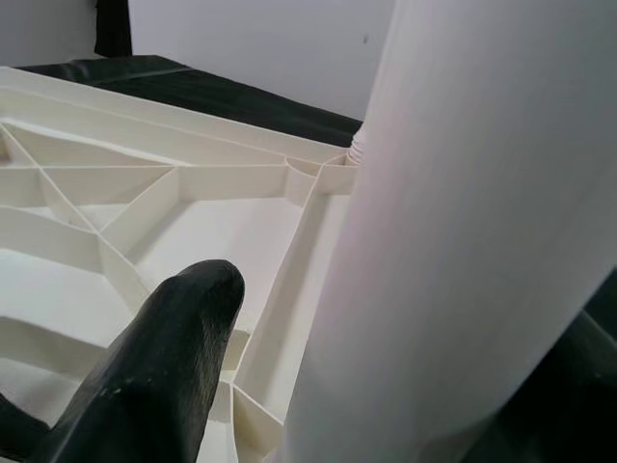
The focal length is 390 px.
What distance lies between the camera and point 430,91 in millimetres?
53

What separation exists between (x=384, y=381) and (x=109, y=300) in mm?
213

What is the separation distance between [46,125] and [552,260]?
0.457 m

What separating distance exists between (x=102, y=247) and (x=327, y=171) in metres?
0.173

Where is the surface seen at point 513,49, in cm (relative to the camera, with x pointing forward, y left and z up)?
(4.5, -2.4, 2.1)

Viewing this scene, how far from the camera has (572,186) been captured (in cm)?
5.0

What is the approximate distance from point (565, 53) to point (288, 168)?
279 mm

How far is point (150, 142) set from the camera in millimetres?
364

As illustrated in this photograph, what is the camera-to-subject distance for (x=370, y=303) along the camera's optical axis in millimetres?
60

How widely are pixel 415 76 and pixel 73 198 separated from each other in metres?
0.303

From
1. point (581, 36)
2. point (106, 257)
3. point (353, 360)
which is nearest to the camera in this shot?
point (581, 36)

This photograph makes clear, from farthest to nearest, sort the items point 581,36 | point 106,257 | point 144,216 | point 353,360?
point 144,216, point 106,257, point 353,360, point 581,36

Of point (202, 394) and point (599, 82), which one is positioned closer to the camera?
point (599, 82)

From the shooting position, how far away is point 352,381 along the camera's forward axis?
0.212 feet

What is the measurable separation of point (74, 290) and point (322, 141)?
263 millimetres

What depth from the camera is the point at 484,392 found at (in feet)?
0.200

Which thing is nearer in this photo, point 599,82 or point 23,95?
point 599,82

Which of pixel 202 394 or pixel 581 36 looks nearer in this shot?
pixel 581 36

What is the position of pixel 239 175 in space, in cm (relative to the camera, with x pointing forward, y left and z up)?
(31.3, 5.3, 4.1)

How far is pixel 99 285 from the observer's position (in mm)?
239

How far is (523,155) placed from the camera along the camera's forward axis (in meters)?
0.049

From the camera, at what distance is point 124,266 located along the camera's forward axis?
221 millimetres

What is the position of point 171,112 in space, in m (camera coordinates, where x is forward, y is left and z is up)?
(0.378, 0.131, 0.111)
